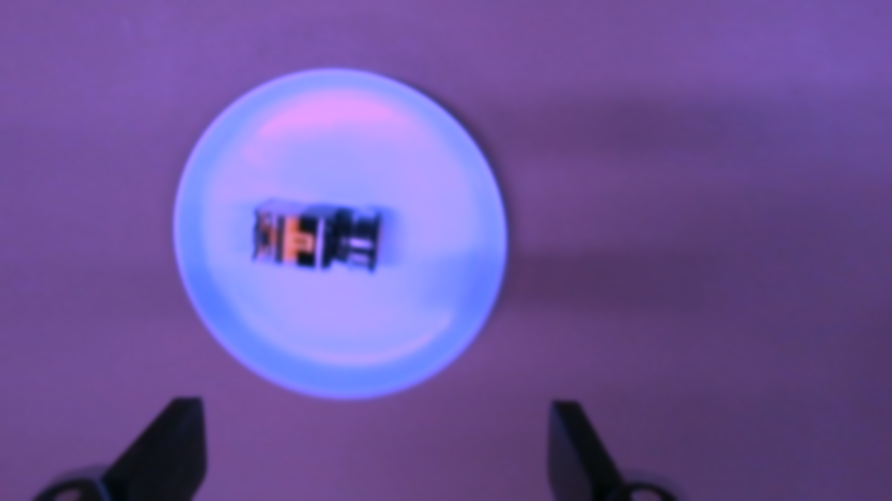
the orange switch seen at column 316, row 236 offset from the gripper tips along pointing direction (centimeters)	14.4
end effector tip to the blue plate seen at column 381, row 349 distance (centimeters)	18.3
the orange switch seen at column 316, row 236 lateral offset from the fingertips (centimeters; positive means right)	-4.1
